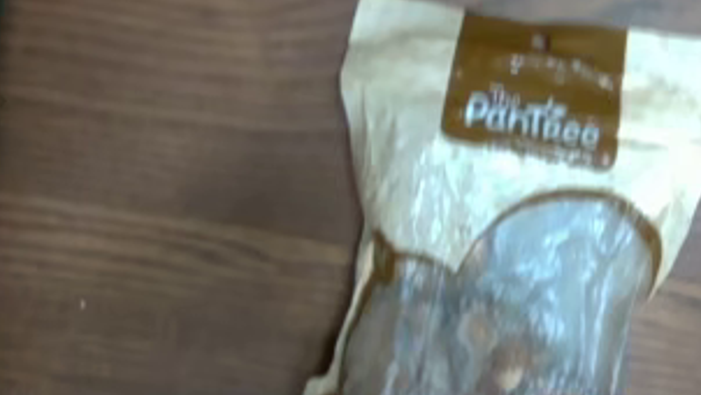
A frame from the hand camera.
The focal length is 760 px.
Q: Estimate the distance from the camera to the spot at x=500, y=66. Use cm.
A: 29.9 cm
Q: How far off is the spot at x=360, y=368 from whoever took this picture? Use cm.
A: 29.9 cm
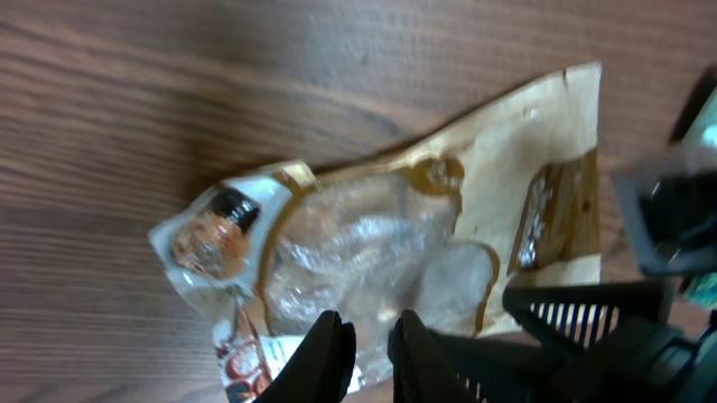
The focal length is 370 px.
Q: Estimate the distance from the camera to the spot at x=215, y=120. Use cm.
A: 15.7 cm
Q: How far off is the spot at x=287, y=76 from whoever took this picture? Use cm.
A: 15.8 cm
